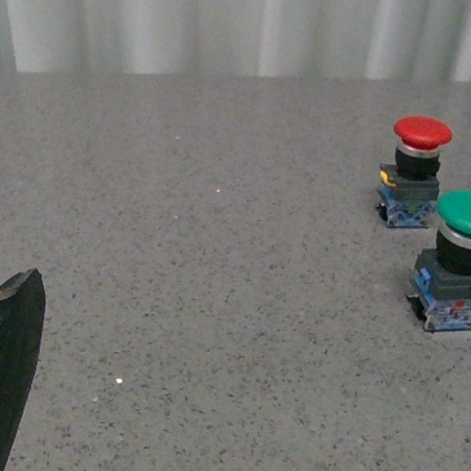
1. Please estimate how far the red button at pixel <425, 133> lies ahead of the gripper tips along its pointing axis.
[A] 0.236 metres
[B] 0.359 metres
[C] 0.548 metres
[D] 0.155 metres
A
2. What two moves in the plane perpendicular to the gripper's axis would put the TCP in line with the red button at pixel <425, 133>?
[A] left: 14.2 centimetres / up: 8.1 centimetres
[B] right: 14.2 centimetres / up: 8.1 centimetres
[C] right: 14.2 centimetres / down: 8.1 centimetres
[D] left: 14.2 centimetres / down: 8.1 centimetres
C
